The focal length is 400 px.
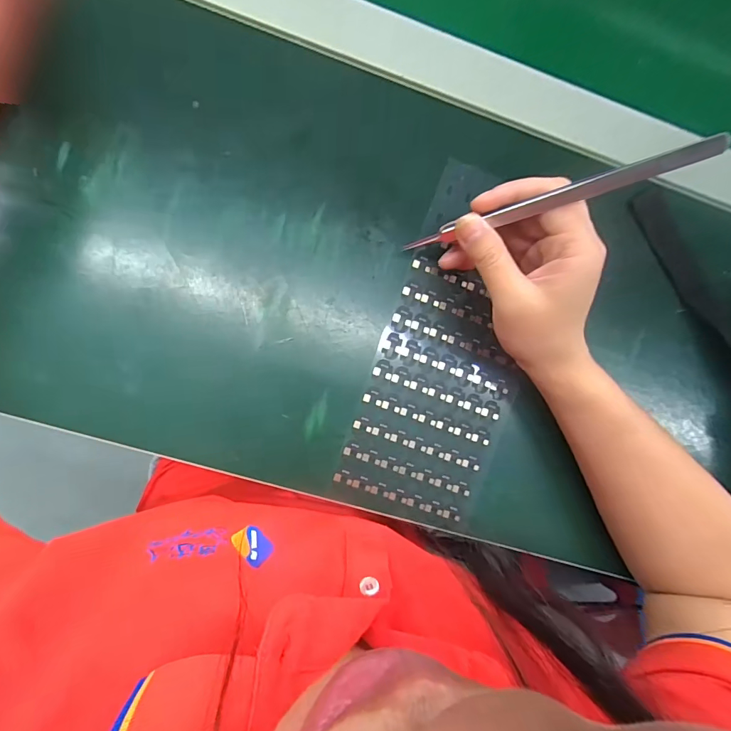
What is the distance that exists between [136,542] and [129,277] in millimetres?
170

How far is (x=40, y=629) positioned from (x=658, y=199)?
46.0 cm

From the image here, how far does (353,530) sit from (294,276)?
0.182 metres

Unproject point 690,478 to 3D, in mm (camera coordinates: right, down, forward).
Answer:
(212, 76, 284)

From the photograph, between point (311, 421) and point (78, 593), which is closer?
point (78, 593)

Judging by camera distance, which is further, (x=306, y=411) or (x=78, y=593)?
(x=306, y=411)

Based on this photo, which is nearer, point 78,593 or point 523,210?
point 78,593

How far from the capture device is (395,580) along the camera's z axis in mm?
245

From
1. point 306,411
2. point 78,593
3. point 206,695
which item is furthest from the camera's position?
point 306,411

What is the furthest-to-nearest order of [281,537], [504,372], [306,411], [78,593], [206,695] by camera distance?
[504,372] → [306,411] → [281,537] → [78,593] → [206,695]

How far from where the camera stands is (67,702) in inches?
4.97

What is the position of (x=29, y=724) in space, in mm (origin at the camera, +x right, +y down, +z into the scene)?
(-112, 119, 116)

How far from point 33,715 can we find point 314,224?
0.940ft

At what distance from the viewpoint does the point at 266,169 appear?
0.283m

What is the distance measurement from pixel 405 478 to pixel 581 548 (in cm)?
15.3

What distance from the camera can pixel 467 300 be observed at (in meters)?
0.313

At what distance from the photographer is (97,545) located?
0.641 feet

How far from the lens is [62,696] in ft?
0.416

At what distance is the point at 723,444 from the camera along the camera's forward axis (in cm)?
36.2

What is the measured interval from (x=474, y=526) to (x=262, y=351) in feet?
0.685

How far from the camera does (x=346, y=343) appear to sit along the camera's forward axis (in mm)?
294

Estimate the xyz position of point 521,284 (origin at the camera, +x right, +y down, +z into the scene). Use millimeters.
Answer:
(90, -47, 251)

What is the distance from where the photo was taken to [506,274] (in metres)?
0.252
